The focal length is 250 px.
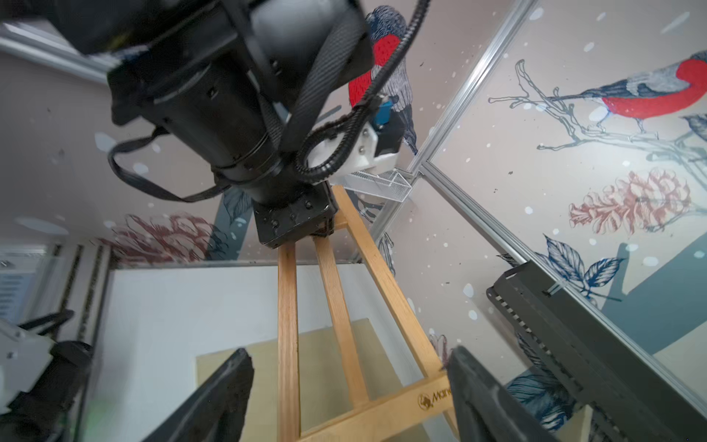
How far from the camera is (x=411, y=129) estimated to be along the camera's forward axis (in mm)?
729

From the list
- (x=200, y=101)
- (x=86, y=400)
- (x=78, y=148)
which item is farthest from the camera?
(x=78, y=148)

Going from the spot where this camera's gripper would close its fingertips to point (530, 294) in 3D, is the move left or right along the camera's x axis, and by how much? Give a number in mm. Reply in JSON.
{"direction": "right", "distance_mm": 389}

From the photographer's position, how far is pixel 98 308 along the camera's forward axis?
0.451 metres

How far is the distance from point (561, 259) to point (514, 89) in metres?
0.410

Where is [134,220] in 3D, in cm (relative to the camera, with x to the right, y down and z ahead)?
(-46.8, 0.4, 53.4)

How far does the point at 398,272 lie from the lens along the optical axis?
87.5cm

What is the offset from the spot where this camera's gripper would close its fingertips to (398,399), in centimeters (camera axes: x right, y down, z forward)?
(3.6, 8.1, 9.8)

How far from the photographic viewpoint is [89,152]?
0.429 m

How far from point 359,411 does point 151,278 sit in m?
0.557

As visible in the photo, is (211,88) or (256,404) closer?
(211,88)

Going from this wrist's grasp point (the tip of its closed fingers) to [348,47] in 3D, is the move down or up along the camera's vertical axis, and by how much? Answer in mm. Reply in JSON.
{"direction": "up", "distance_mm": 130}

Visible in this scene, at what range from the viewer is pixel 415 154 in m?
0.799

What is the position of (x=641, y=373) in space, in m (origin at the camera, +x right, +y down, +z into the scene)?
(0.489, 0.244, 0.416)

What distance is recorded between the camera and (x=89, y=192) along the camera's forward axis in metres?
0.466

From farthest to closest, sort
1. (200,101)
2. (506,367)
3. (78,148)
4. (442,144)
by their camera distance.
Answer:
(442,144) → (506,367) → (78,148) → (200,101)

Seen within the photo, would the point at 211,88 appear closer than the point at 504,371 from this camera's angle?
Yes

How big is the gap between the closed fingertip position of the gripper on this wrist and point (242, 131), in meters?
0.129

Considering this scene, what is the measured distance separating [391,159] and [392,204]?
666 millimetres

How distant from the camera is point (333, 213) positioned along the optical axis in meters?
0.205

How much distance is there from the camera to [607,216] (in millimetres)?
503

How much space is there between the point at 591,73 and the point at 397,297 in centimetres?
65.9

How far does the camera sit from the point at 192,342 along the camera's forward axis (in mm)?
483

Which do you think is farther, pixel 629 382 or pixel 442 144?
pixel 442 144

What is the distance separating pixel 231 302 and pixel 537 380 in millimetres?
726

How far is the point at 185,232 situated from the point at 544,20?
99.8 cm

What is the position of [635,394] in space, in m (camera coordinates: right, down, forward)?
(0.485, 0.281, 0.422)
